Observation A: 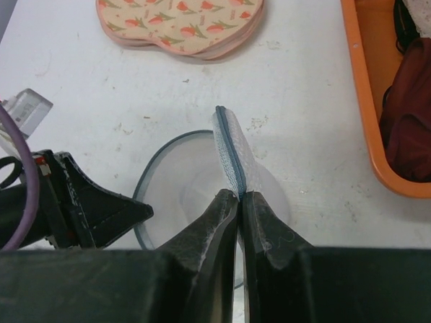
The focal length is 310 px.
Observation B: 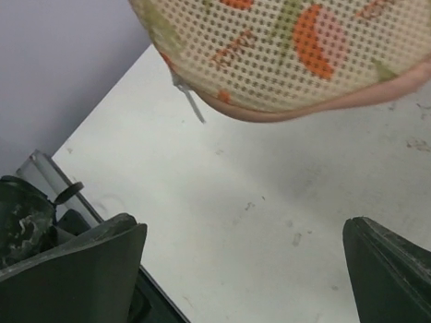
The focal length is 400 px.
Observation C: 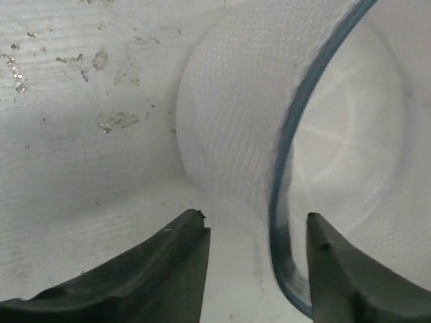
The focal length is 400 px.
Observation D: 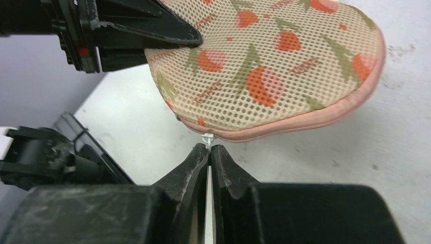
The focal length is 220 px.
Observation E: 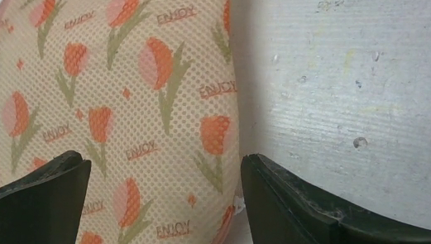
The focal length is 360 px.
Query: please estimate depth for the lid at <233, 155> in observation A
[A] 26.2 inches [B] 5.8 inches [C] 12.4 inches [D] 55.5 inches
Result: B
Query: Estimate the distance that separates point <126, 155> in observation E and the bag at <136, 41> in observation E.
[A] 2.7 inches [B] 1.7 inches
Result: A
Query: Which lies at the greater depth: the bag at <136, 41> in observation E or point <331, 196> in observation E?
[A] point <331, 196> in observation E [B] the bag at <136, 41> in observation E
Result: B
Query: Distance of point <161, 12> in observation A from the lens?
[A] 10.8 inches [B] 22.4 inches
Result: B
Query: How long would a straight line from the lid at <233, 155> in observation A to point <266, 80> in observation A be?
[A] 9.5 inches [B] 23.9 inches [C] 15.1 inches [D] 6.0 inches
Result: C
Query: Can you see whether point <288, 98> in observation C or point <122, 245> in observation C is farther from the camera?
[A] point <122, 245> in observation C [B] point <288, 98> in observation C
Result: A
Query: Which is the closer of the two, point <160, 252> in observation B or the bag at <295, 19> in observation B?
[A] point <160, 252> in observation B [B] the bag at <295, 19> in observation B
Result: B
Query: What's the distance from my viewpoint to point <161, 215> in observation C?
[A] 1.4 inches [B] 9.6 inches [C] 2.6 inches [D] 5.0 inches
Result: B
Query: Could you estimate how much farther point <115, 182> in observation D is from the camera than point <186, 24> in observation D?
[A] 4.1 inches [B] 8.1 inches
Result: B
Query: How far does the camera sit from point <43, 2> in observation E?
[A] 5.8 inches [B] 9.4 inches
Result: B
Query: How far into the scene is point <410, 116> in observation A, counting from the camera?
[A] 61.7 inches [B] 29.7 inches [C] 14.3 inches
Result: C
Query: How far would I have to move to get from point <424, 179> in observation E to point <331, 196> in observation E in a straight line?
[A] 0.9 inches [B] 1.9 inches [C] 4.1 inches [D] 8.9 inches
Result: C
